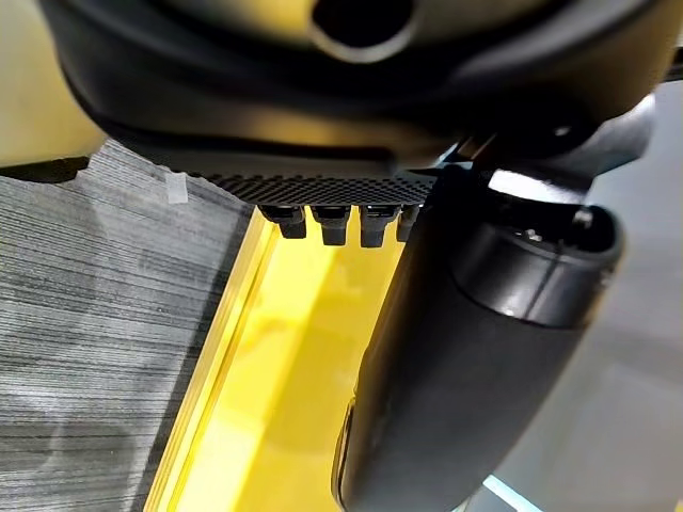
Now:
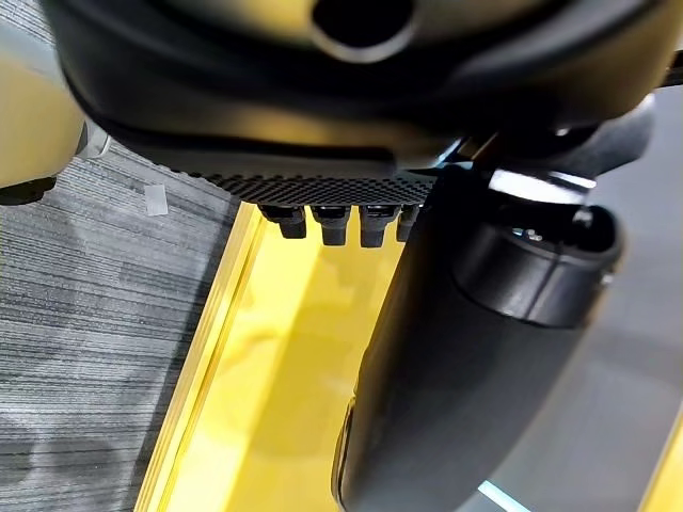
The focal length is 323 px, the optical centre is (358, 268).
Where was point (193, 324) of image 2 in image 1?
[210, 313]
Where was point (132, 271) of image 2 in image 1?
[152, 258]
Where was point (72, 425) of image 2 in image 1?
[89, 409]
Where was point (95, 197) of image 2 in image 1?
[117, 184]
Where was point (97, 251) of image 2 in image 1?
[118, 237]
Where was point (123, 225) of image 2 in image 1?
[143, 212]
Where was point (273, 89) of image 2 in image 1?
on the gripper
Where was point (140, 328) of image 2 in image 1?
[158, 315]
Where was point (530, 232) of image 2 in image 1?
on the gripper
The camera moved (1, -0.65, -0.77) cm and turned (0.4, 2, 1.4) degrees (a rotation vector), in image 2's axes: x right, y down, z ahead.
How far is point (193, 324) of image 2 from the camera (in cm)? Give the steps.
Match in image 1: (210, 313)
Lens distortion: small
With the camera's turn undone = (210, 313) rotated by (-0.4, -2, -1.4) degrees = (197, 320)
Disparity in x = 197 - 193 = 4 px, too small to triangulate
Estimated depth: about 52.5 cm
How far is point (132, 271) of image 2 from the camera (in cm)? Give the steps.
Match in image 1: (152, 258)
Lens distortion: small
With the camera's turn undone = (152, 258) rotated by (-0.4, -2, -1.4) degrees = (136, 265)
Disparity in y = 265 - 271 = -6 px, too small to triangulate
Estimated depth: about 45.1 cm
